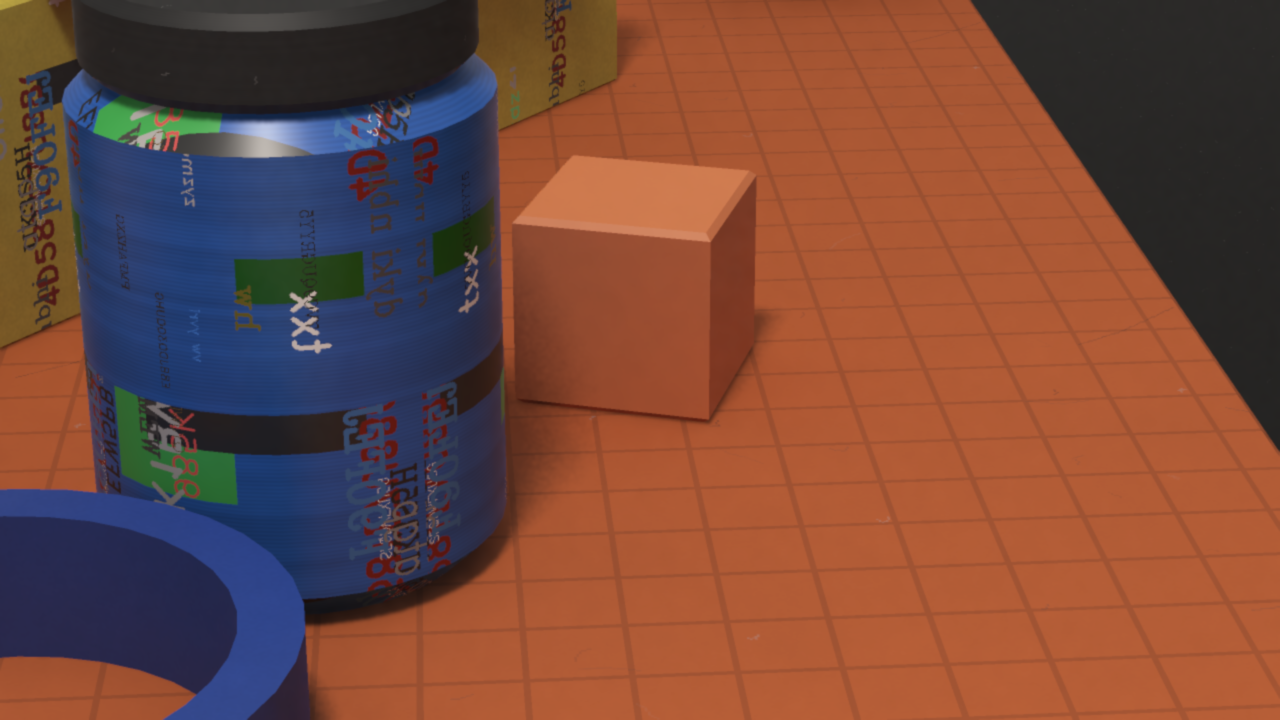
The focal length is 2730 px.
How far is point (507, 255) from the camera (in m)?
0.57
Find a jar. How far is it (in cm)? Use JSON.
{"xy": [295, 277], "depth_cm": 40.2}
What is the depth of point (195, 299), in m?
0.40
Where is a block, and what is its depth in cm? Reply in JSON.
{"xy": [634, 287], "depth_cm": 48.9}
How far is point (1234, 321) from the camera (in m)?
2.19
